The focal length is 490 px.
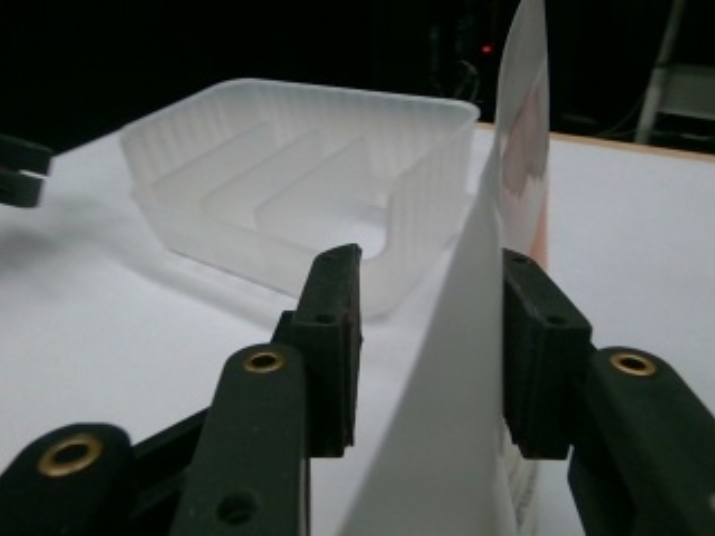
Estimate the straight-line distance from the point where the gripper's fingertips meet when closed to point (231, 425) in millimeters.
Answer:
61

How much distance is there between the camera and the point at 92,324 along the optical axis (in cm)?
32.8

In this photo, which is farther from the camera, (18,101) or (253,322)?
(18,101)

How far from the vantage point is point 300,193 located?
329mm

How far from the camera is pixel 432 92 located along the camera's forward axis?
1.709 metres

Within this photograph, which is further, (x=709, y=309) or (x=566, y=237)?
(x=566, y=237)

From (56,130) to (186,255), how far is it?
98.8cm

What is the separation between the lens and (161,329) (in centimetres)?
31.8

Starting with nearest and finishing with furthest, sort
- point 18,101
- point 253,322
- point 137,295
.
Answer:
point 253,322
point 137,295
point 18,101

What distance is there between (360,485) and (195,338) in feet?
0.485

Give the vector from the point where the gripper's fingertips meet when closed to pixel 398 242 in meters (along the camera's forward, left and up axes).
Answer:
(0.156, -0.010, 0.021)

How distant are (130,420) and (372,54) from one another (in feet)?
4.646

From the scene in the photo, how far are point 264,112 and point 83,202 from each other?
205 millimetres

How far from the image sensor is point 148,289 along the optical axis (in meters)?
0.354

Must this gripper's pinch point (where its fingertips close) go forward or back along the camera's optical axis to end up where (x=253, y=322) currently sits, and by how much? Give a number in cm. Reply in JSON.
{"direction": "forward", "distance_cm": 20.0}

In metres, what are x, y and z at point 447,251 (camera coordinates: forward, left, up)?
(0.349, -0.066, 0.012)

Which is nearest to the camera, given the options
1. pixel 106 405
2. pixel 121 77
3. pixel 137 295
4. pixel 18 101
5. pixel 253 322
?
pixel 106 405

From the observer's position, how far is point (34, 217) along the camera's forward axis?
46.3 centimetres

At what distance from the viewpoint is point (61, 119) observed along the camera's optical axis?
44.53 inches

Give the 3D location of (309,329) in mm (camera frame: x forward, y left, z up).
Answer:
(77, 7, -10)

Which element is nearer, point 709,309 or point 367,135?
point 709,309

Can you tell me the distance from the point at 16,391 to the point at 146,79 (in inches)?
45.93

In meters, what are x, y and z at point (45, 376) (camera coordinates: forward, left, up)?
(0.296, 0.186, -0.065)

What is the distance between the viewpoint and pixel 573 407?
71mm

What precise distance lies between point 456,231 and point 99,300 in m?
0.262

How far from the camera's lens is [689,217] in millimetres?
344

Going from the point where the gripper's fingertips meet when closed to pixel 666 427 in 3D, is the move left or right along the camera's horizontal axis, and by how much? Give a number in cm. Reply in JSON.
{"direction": "right", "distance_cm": 2.2}
